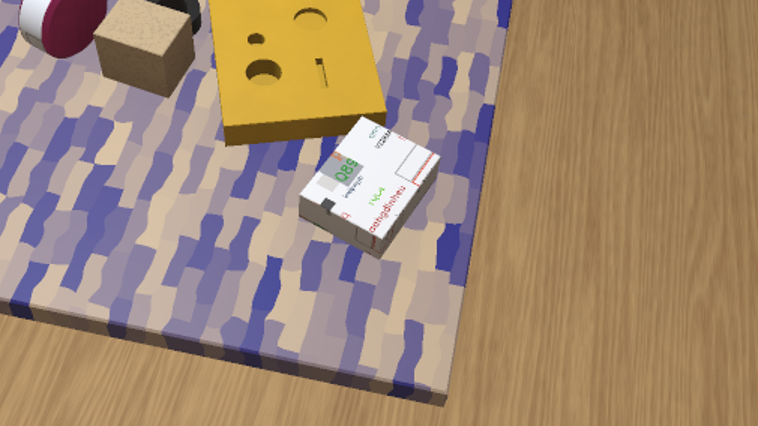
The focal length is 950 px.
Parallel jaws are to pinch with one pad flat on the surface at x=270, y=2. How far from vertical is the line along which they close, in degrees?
0°
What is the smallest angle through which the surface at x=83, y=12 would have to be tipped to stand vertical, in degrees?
0°
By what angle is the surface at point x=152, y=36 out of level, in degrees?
0°
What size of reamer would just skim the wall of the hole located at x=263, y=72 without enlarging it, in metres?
0.03m
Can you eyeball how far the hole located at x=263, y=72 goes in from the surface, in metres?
0.02m
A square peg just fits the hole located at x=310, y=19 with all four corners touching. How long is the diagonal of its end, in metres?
0.03m
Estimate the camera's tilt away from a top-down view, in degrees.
34°
